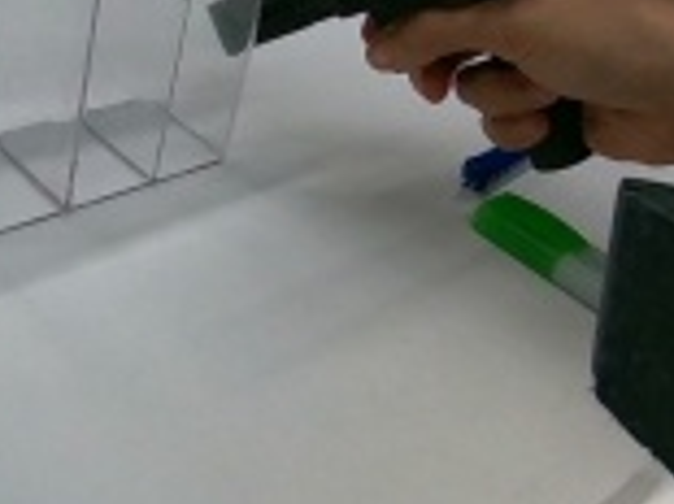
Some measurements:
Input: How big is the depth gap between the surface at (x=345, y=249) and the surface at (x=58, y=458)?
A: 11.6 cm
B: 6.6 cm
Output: A
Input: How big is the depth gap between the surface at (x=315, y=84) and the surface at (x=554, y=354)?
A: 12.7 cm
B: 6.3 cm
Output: A
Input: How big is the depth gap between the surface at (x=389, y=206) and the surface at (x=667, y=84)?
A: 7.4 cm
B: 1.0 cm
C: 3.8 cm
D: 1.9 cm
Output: A
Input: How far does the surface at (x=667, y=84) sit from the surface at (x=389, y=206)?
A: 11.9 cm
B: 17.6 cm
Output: A
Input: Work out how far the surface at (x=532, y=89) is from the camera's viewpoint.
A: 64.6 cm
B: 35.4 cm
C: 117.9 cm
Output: B
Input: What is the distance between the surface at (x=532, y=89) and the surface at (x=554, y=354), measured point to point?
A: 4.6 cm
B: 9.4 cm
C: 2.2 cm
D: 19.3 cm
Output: B
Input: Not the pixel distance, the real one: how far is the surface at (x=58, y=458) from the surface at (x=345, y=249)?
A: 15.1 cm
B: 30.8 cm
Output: A
